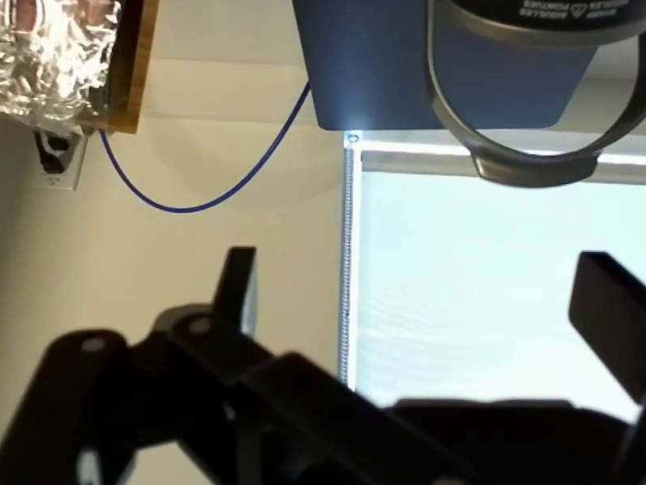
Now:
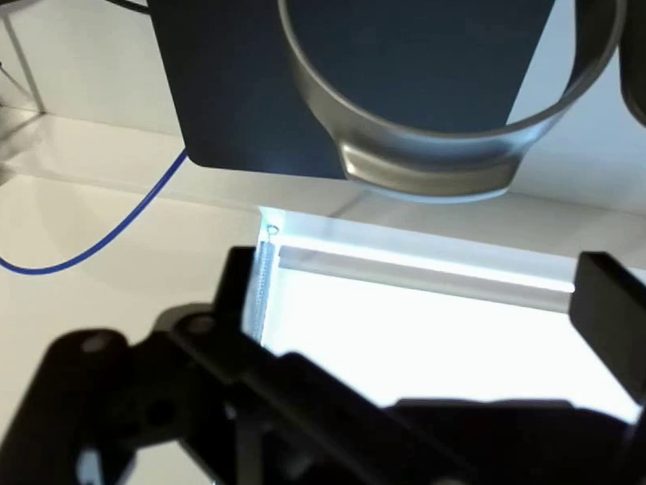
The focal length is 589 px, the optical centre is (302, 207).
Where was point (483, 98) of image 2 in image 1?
[561, 69]
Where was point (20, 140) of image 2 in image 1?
hidden
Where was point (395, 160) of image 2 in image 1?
[513, 167]
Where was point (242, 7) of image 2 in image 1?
[372, 30]
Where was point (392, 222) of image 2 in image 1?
hidden
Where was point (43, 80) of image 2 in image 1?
hidden
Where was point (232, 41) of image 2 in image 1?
[361, 51]
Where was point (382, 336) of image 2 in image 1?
[459, 222]
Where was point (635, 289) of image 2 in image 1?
on the gripper
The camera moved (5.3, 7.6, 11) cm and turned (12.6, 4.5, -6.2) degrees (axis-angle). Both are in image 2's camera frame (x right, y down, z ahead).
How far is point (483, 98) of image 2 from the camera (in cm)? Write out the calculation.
In image 1: (561, 69)
Lens distortion: small
With the camera's turn undone = (561, 69) rotated by (-12.6, -4.5, 6.2) degrees = (508, 228)
Shift in y = 228 − 98 = 130 px
Pixels from centre = 228 − 207 = 21 px
Depth = (focal length × move down − pixels from centre × move ahead) / shift = (589 × 7.6 − 21 × 11) / 130 = (4476.4 − 231) / 130 = 4245.4 / 130 = 32.7 cm
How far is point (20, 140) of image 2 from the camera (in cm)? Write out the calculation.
In image 1: hidden, so can't triangulate
Depth by eye ≈ 84.4 cm
